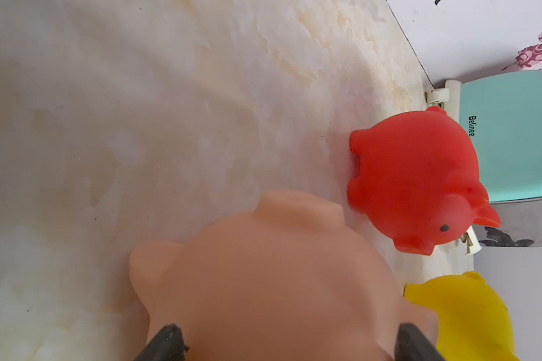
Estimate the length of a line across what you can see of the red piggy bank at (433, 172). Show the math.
Real size ≈ 11.0 cm
Edges: (354, 208), (477, 153)
Size in the image = √((477 - 354)² + (208 - 153)²) = 135 px
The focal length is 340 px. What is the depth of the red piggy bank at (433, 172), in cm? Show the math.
Depth = focal length · real size / size in the image = 340 · 11.0 / 135 = 27.7 cm
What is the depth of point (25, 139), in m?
0.120
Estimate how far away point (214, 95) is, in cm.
19.5
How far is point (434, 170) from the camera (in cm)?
26.4
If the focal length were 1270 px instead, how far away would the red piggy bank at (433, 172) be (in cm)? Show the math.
Depth = focal length · real size / size in the image = 1270 · 11.0 / 135 = 103.5 cm
